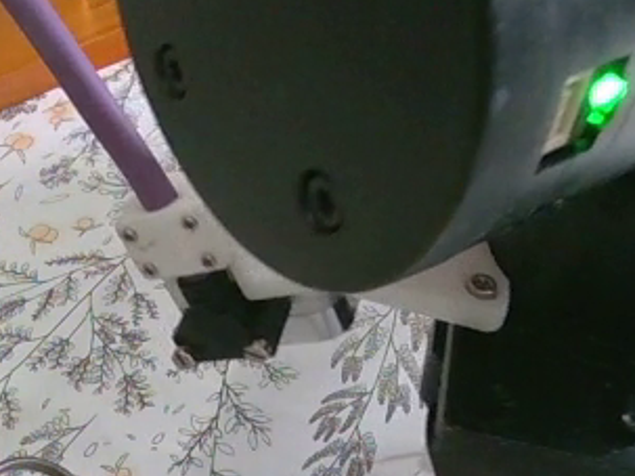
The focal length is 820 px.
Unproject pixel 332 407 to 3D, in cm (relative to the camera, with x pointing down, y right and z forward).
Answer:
(6.0, 0.5, 28.8)

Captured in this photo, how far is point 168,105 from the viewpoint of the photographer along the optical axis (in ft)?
0.31

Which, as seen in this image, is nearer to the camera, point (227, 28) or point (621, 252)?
point (227, 28)

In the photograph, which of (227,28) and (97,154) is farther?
(97,154)

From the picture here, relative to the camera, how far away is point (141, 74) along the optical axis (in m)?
0.10

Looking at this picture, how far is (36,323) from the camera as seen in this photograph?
309mm

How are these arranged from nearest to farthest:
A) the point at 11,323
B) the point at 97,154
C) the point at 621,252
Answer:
1. the point at 621,252
2. the point at 11,323
3. the point at 97,154

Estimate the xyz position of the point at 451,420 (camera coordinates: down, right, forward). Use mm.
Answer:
(32, 23, 145)

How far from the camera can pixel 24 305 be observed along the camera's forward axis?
31.6cm

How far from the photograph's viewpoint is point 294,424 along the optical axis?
28.2cm

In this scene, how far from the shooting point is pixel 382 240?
0.245 ft

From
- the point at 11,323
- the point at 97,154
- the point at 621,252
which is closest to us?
the point at 621,252

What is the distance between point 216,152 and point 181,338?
0.10 meters

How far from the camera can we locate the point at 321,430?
11.04 inches

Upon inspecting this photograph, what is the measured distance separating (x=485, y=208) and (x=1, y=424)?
253 mm

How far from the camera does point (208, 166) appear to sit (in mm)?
92

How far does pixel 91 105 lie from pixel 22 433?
169mm

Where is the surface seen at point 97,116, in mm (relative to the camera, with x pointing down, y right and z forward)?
(-22, -40, 147)

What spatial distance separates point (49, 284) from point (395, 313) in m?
0.14

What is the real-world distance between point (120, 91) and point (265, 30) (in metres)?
0.37

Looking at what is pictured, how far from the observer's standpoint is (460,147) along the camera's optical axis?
2.51 inches

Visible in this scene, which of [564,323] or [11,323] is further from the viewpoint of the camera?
[11,323]

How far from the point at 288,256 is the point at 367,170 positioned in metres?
0.02
